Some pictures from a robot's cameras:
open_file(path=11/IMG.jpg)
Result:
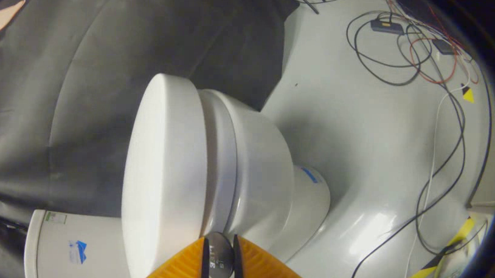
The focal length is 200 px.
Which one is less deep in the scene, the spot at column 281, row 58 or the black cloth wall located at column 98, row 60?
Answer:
The black cloth wall located at column 98, row 60.
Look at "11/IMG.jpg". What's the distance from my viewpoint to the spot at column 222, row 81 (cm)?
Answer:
~65.5 centimetres.
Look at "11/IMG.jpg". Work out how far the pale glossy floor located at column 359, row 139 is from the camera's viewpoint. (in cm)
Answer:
~44.4 centimetres.
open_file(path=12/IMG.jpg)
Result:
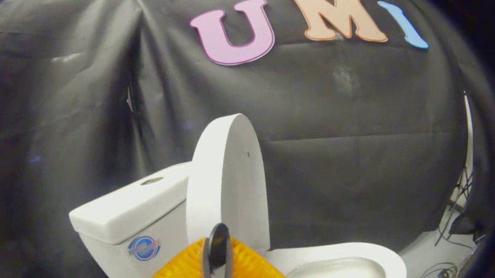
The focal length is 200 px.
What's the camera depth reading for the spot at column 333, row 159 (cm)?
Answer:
~64.5 centimetres.
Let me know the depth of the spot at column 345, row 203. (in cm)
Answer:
~63.9 centimetres.
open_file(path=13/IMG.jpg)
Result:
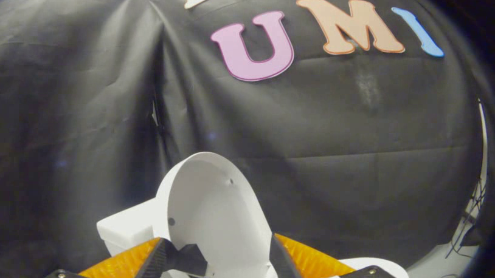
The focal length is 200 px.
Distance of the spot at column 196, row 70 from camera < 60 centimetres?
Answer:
Nope.
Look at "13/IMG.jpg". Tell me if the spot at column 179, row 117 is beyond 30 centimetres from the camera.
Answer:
Yep.
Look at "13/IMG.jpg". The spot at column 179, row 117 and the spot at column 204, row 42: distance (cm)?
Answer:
~43.3 centimetres.
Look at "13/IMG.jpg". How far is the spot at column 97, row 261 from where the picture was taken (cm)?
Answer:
~35.4 centimetres.
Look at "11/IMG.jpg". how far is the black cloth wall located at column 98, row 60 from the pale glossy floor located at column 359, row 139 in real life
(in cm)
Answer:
~74.2 centimetres.
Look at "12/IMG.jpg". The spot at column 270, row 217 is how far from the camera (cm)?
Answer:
~72.6 centimetres.
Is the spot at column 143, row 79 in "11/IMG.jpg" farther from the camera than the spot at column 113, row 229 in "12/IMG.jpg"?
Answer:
Yep.
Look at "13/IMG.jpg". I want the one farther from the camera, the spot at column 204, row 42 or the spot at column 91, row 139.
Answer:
The spot at column 204, row 42.
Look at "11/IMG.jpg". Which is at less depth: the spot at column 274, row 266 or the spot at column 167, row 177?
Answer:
The spot at column 274, row 266.
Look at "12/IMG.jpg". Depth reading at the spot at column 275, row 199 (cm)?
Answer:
~71.2 centimetres.
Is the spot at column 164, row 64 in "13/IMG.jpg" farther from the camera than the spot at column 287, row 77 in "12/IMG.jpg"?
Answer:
Yep.
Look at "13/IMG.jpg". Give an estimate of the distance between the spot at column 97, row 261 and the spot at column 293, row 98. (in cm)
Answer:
~89.6 centimetres.
